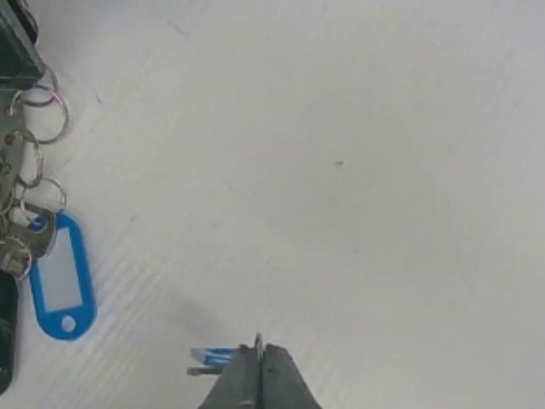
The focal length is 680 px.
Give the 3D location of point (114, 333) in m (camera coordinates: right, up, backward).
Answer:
(-0.061, -0.050, -0.257)

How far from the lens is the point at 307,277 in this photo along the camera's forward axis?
10.72 inches

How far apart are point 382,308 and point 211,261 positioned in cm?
7.2

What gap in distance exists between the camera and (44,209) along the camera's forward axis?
26.2cm

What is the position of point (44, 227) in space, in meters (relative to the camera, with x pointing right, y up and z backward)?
(-0.088, -0.009, -0.260)

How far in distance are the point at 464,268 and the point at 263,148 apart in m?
0.10

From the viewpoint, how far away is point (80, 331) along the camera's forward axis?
0.25m

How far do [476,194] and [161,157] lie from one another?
0.434 ft

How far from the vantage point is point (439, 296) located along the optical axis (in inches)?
10.96

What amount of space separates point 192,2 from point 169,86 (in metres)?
0.04

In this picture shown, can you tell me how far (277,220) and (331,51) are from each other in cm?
7.6

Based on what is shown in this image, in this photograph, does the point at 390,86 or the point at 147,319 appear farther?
the point at 390,86

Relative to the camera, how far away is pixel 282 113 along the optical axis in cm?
28.5

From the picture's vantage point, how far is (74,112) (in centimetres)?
27.2

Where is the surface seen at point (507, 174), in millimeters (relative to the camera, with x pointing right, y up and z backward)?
(100, 12, -294)

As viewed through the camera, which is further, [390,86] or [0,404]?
[390,86]

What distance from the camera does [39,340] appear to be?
252 mm

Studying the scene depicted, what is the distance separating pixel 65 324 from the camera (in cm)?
25.3

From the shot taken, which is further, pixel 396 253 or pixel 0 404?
pixel 396 253

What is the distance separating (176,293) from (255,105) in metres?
0.08

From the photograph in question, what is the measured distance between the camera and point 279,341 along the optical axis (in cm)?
26.5
